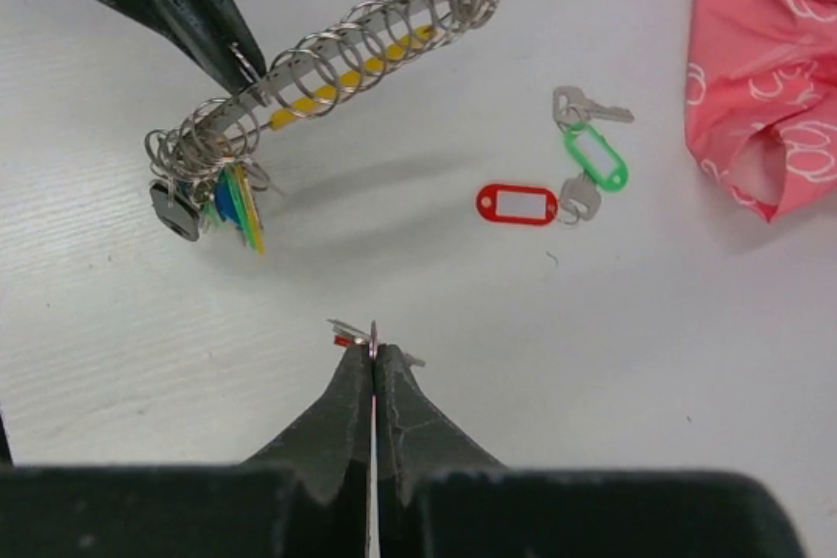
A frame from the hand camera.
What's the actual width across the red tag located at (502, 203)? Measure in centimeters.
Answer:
~2.2 centimeters
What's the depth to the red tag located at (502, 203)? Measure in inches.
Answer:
~13.7 inches
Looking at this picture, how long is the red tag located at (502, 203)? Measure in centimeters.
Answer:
~4.7 centimeters
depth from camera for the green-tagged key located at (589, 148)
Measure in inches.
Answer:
~14.2 inches
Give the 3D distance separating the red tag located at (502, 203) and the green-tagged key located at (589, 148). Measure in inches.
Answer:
~2.6 inches
